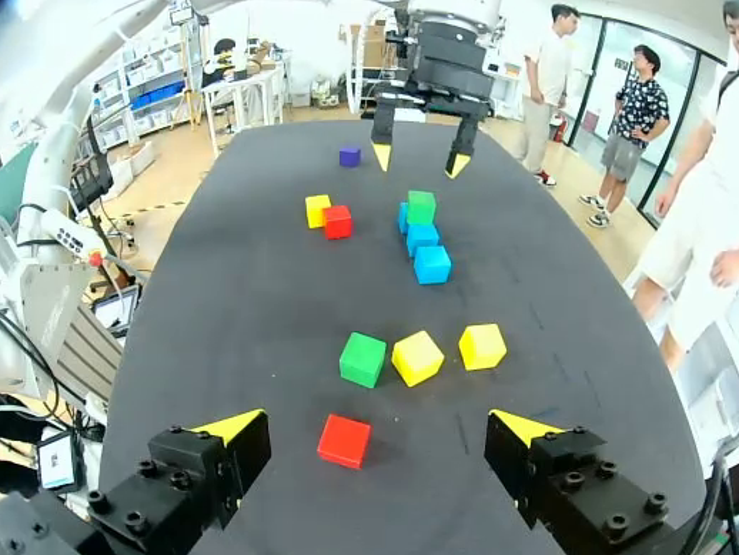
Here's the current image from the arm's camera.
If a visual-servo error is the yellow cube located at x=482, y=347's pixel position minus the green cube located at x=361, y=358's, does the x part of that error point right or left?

Right

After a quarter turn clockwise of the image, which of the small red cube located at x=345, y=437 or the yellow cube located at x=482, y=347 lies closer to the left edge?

The small red cube

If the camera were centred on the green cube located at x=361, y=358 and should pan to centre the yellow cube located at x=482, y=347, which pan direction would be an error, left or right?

Left

